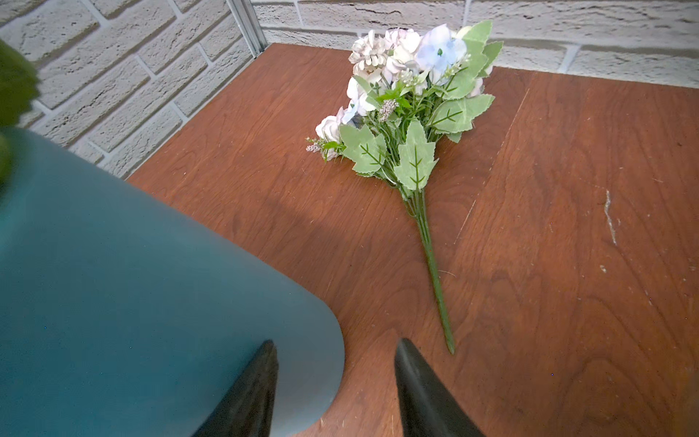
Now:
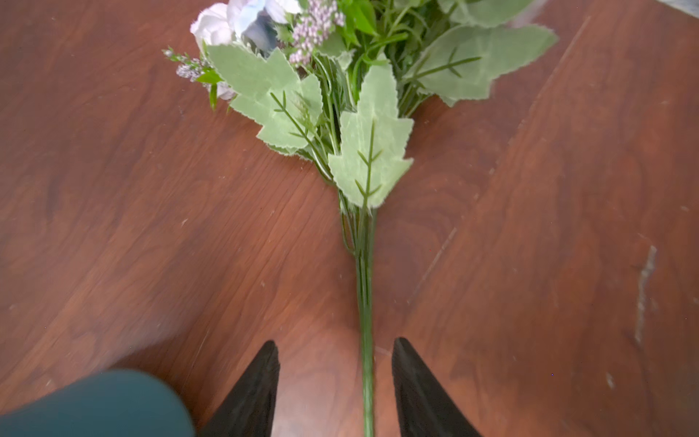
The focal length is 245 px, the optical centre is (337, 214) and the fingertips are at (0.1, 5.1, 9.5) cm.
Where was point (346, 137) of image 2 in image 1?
[402, 156]
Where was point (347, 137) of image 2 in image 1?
[402, 156]
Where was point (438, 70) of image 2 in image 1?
[443, 119]
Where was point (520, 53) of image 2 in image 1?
[481, 106]
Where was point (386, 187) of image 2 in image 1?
[427, 176]
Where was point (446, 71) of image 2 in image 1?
[447, 120]
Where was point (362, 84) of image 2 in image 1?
[407, 130]
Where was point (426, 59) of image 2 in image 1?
[435, 116]
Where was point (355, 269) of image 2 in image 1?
[417, 226]
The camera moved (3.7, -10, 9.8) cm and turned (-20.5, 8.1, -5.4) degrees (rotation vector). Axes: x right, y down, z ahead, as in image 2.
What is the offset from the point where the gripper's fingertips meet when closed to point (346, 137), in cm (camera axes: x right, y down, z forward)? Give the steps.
Match in image 1: (402, 156)
Lens distortion: small
Corrected for the turn = (402, 156) rotated by (20.5, -8.1, 5.4) degrees = (383, 60)
Parallax in y = 60 − 137 = -77 px
Pixels from centre = 60 − 214 = -154 px
Depth = (focal length × move down − pixels from centre × move ahead) ÷ parallax = (245 × (-10) − (-154) × 9.8) ÷ (-77) = (-2450 − (-1509.2)) ÷ (-77) = -940.8 ÷ (-77) = 12.2 cm
Right of the camera ≈ 0.4 cm
Down from the camera ≈ -3.6 cm
Offset = (right, down, depth) − fingertips = (0.4, -3.6, 12.2) − (0.1, 5.1, 9.5) = (0.3, -8.7, 2.7) cm
Between the fingers? no
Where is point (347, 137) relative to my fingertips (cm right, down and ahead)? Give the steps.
Match in image 1: (402, 156)
Lens distortion: small
Corrected for the turn = (402, 156) rotated by (20.5, -8.1, 5.4) degrees = (383, 60)
Parallax in y = 60 − 137 = -77 px
Pixels from centre = 60 − 214 = -154 px
Depth = (focal length × move down − pixels from centre × move ahead) ÷ parallax = (245 × (-10) − (-154) × 9.8) ÷ (-77) = (-2450 − (-1509.2)) ÷ (-77) = -940.8 ÷ (-77) = 12.2 cm
Right of the camera ≈ 0.5 cm
Down from the camera ≈ -3.6 cm
Offset = (right, down, depth) − fingertips = (0.5, -3.6, 12.2) − (0.1, 5.1, 9.5) = (0.4, -8.7, 2.7) cm
Between the fingers? no
